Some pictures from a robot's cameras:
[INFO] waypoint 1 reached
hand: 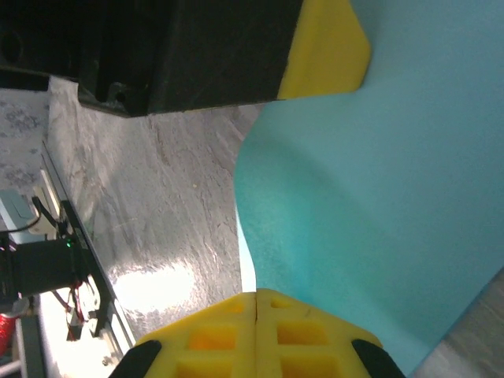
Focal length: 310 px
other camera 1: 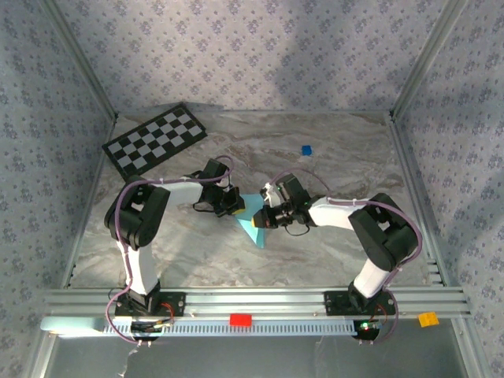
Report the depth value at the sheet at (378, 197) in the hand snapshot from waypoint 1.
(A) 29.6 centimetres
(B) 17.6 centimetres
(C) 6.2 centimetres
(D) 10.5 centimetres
(D) 10.5 centimetres

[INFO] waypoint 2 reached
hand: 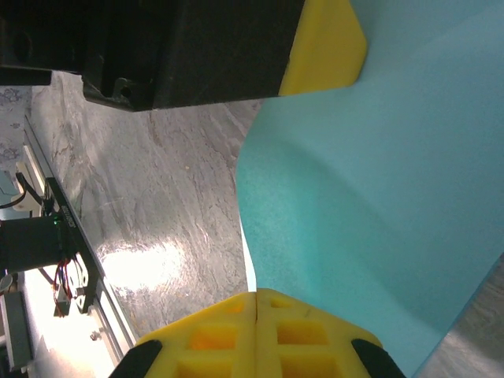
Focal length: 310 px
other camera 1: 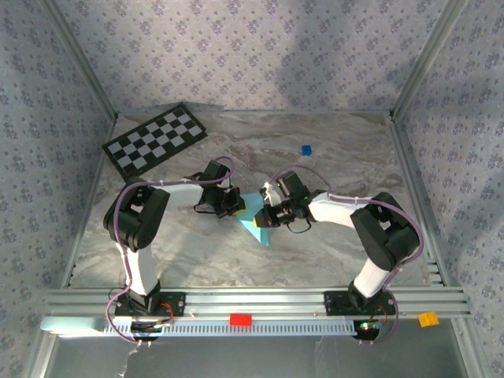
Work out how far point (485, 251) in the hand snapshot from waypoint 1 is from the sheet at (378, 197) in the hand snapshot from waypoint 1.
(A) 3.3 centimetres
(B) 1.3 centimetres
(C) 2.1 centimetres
(A) 3.3 centimetres

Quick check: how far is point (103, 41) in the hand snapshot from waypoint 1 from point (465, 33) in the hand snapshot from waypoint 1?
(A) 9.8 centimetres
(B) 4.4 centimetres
(A) 9.8 centimetres

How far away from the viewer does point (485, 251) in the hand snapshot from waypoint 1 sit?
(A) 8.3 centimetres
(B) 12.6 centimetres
(A) 8.3 centimetres

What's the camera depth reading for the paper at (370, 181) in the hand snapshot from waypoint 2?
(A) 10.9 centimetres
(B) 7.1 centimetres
(A) 10.9 centimetres

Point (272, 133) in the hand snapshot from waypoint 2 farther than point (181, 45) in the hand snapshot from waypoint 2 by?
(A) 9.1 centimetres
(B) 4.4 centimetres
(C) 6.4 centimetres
(C) 6.4 centimetres

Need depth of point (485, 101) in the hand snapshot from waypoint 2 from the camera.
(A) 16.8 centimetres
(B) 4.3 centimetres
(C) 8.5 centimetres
(C) 8.5 centimetres

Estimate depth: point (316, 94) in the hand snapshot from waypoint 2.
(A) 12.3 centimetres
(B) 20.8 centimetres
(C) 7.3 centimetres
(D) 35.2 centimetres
(A) 12.3 centimetres

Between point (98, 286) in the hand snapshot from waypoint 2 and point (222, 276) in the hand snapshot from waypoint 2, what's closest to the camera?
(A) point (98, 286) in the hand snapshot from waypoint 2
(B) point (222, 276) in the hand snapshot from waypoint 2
(B) point (222, 276) in the hand snapshot from waypoint 2

